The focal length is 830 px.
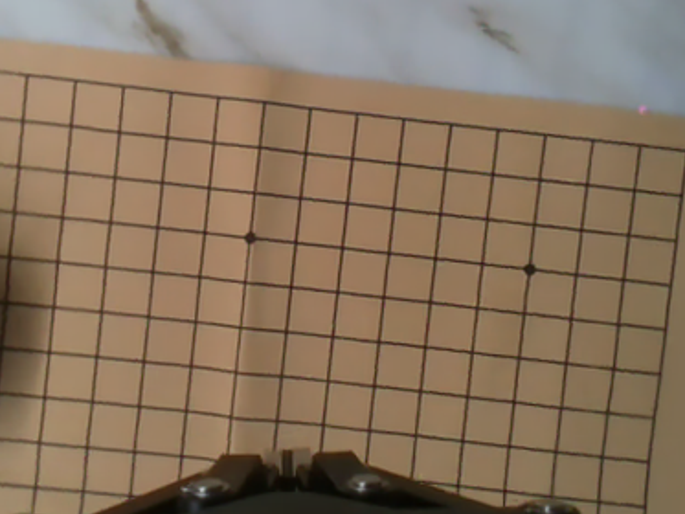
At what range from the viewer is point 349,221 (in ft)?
1.371

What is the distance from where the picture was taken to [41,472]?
41.5 cm

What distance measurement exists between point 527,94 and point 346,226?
11.3 cm

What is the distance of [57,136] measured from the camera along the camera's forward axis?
40.6cm

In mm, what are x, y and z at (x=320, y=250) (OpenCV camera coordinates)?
(-11, -3, 418)

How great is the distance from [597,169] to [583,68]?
5.1cm

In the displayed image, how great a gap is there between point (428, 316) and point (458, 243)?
4.0 centimetres

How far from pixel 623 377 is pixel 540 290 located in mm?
61

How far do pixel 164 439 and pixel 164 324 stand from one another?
0.058 meters

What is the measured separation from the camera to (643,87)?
0.424 meters

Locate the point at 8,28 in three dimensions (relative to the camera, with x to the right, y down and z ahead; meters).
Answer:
(-0.166, -0.113, 0.402)

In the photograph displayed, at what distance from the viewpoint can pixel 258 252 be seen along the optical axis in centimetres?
41.5

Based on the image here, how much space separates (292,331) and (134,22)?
173 millimetres

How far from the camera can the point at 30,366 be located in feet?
1.349

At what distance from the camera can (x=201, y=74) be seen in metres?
0.409

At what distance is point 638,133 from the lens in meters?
0.425

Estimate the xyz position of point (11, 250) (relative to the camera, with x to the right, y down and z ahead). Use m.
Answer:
(-0.165, -0.003, 0.407)

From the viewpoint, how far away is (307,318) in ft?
1.375
